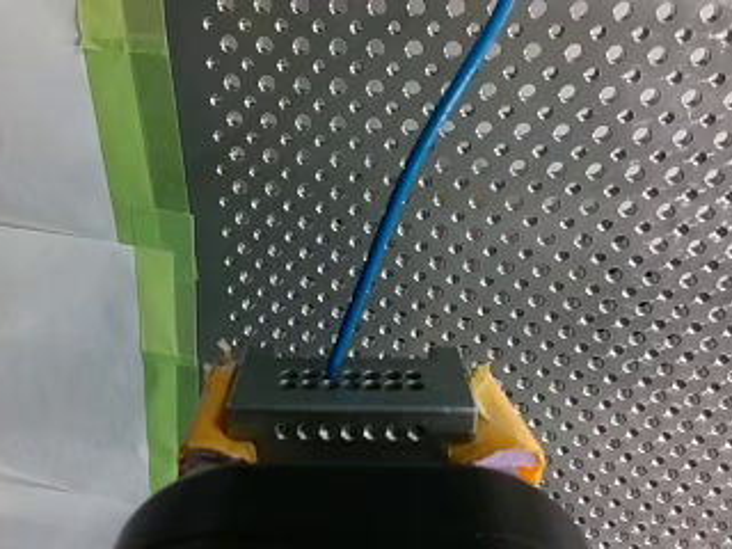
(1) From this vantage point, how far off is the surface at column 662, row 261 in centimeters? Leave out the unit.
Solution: 39.4
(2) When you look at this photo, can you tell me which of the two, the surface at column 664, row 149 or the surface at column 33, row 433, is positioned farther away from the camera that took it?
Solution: surface at column 33, row 433
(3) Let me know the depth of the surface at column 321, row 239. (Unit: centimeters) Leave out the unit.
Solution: 41.9
